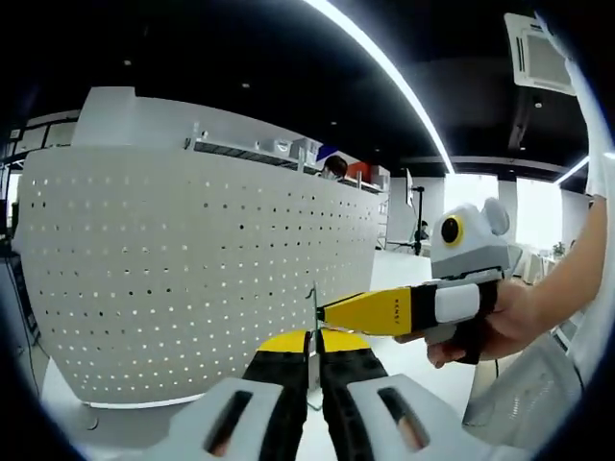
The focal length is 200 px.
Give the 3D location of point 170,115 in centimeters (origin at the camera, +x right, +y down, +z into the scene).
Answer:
(-181.8, -155.4, 183.4)

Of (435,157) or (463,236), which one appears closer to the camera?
(463,236)

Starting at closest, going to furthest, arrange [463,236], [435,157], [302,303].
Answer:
[463,236] < [302,303] < [435,157]

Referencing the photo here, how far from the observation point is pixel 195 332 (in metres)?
0.22

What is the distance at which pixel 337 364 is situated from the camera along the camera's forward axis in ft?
0.22

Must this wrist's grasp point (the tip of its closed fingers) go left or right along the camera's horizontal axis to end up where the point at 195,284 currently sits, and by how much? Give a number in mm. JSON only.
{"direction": "left", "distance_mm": 142}

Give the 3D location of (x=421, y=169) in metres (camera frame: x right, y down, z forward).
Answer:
(2.969, -1.753, 4.658)

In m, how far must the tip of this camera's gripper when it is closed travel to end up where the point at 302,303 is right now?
0.24

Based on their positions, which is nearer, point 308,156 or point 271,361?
point 271,361

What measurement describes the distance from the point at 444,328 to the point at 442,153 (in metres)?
4.40

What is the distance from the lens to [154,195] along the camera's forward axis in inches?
6.88

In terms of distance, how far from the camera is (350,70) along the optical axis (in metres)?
1.86

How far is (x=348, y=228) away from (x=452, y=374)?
1.364 ft

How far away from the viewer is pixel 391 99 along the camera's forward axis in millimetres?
2343

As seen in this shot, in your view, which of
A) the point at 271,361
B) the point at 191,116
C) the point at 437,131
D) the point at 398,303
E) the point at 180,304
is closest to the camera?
the point at 271,361

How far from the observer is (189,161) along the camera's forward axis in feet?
0.65

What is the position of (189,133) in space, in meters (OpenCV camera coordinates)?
(-1.586, -1.343, 2.086)

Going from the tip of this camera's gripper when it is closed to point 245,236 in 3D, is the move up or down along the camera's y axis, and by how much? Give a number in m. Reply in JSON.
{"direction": "up", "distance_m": 0.048}

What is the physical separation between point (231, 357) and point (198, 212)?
0.23 m

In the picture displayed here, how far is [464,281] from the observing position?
9.8 cm

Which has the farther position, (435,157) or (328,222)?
(435,157)

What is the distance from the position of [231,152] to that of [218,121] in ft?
2.05

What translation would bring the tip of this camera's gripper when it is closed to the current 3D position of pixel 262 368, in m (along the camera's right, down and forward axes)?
(-0.016, 0.003, -0.057)

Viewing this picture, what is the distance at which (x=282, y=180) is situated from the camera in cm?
29.6

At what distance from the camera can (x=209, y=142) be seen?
73.90 inches

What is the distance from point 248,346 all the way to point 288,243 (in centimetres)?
18.3

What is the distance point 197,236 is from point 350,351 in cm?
21.5
